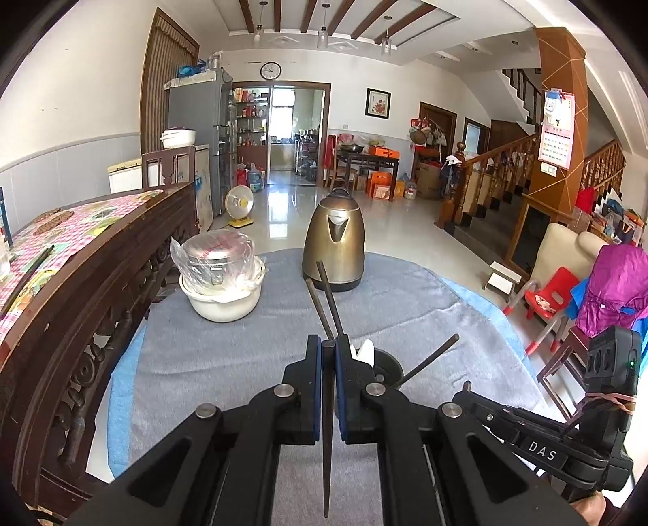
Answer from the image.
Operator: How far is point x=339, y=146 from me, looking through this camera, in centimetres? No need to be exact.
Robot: 383 centimetres.
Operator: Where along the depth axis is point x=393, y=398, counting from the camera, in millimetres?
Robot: 72 millimetres.
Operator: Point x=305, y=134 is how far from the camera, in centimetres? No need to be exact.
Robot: 414 centimetres.
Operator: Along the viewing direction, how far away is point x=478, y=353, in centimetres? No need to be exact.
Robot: 43 centimetres.
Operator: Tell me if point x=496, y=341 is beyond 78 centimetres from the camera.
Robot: No.
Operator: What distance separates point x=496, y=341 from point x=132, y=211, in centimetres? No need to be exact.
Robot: 91 centimetres.
